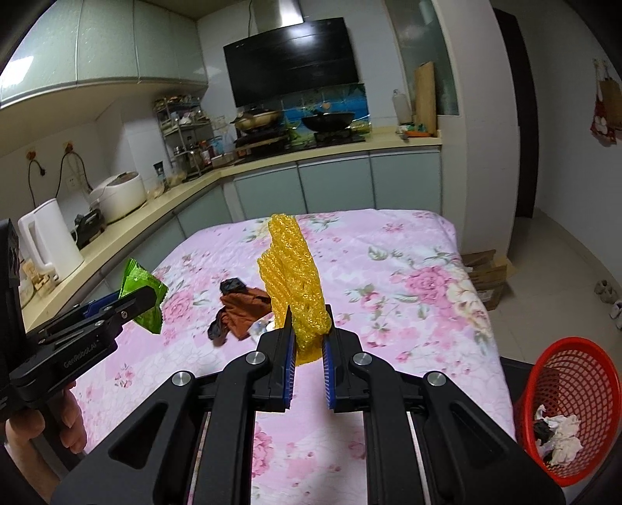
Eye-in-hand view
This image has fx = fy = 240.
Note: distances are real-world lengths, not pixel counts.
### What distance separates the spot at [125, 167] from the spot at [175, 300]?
43.7 inches

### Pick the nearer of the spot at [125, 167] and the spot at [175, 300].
The spot at [175, 300]

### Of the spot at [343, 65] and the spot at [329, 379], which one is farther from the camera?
The spot at [343, 65]

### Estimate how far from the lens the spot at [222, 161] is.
54.6 inches

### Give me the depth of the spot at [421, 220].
18.4 inches

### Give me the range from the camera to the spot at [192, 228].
37.8 inches

